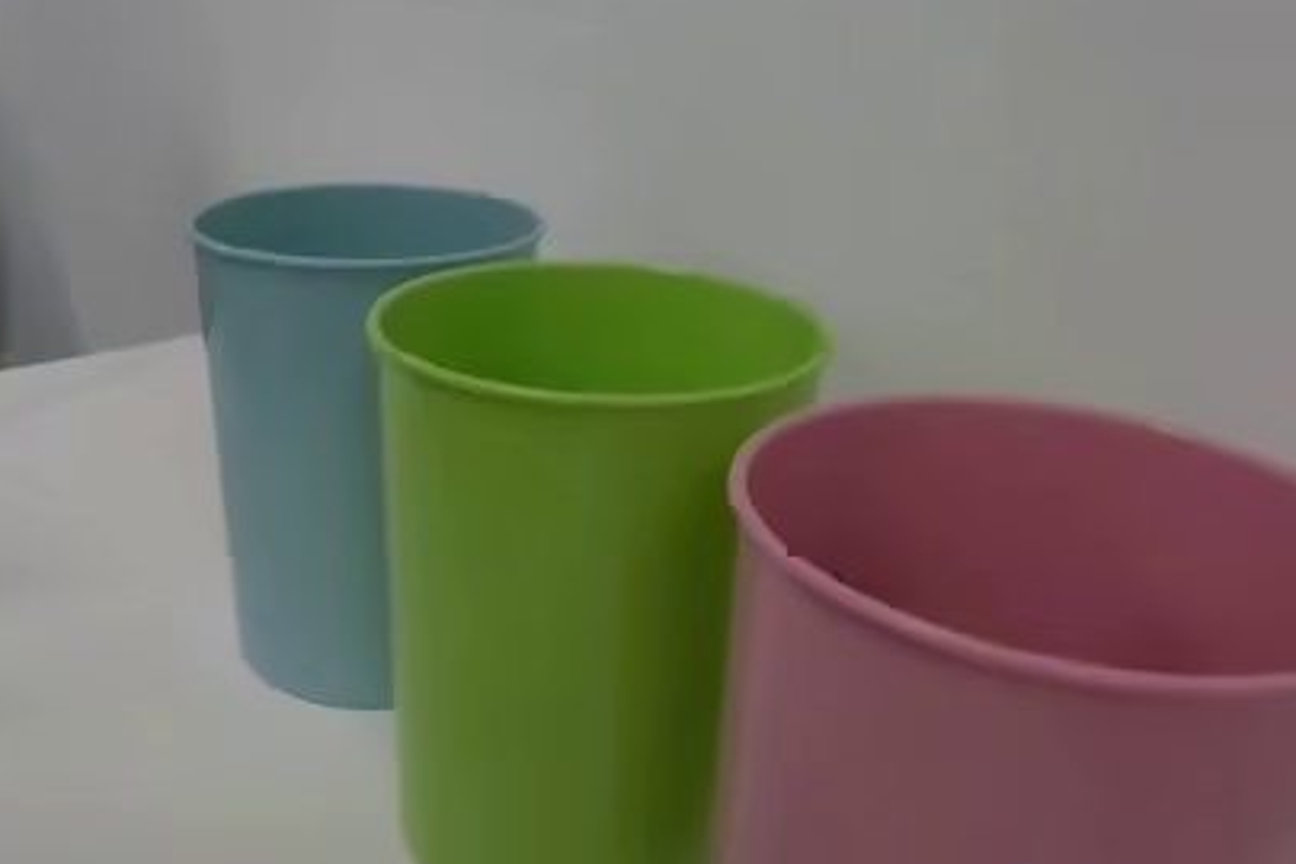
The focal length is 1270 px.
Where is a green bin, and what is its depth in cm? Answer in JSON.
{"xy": [561, 532], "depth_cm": 40.1}
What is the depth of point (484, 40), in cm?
77.8
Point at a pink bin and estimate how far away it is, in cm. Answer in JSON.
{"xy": [929, 660], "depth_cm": 26.2}
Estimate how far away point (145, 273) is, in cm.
133.9
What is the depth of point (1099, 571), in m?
0.387
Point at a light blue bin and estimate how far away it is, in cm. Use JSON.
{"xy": [283, 305], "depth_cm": 51.9}
